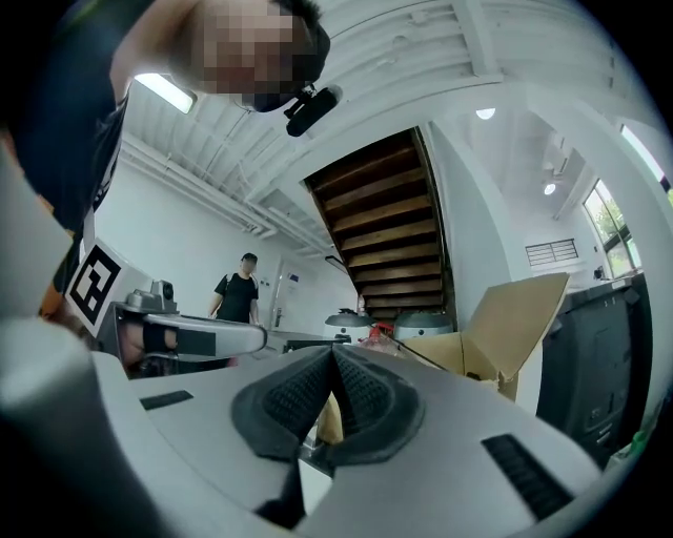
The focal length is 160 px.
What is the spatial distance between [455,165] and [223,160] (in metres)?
2.45

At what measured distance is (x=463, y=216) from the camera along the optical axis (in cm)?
93.4

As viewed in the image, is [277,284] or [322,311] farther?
[322,311]

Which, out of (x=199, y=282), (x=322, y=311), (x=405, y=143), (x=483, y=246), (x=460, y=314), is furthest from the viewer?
(x=322, y=311)

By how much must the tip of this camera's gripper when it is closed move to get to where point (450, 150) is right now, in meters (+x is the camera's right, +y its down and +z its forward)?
(0.742, -0.790, 0.637)

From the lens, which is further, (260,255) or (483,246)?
(260,255)

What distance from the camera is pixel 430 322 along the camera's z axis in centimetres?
112.6

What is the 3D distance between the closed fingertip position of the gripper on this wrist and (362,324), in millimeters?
1390

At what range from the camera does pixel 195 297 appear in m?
1.80

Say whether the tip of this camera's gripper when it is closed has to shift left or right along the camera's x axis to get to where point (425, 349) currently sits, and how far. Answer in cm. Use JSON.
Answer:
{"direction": "right", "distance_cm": 46.2}

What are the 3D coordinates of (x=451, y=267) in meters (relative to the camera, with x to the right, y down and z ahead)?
(1.611, 0.014, 1.911)

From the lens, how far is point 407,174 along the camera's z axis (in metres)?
1.37

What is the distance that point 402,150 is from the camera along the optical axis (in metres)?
1.22

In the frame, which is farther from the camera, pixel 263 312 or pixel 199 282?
pixel 263 312

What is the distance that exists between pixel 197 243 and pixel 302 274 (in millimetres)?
2074

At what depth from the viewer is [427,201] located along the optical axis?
1.41 meters

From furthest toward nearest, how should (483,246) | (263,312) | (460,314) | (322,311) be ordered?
1. (322,311)
2. (263,312)
3. (460,314)
4. (483,246)

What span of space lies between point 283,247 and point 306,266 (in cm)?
69.4

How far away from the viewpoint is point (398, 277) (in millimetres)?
2014

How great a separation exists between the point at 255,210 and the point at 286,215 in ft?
1.93

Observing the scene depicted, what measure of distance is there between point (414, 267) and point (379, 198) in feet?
3.22

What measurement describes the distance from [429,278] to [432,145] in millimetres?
1582

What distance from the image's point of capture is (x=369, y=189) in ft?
5.22

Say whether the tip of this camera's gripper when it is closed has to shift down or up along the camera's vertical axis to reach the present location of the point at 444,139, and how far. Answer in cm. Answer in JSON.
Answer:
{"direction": "up", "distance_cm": 90.9}

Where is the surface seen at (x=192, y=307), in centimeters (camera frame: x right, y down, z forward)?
(-198.8, 57.5, 174.8)

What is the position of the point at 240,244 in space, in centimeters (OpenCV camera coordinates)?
(-161.6, -37.7, 246.5)

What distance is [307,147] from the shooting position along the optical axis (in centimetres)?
125.2
